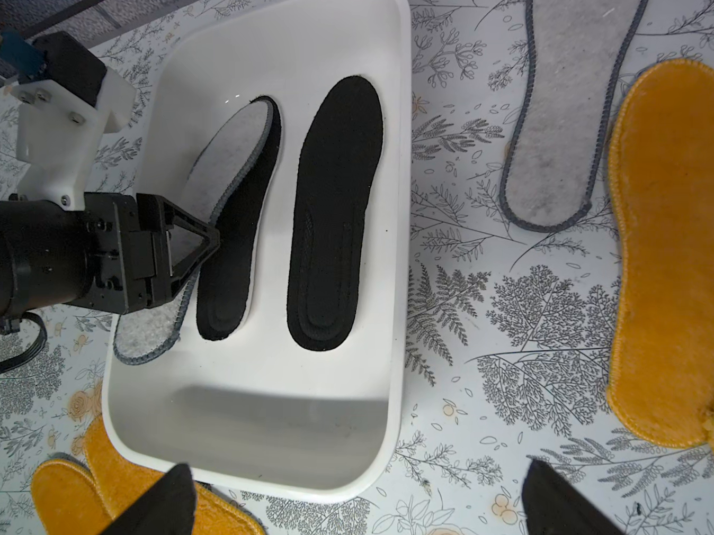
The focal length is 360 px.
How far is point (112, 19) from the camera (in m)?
0.527
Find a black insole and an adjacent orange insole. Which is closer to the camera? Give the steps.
Black insole: at (341, 150), depth: about 32.0 cm
Adjacent orange insole: at (680, 124), depth: about 23.6 cm
Comparison: 23.6 < 32.0
Answer: adjacent orange insole
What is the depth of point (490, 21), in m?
0.307
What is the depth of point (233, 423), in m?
0.314
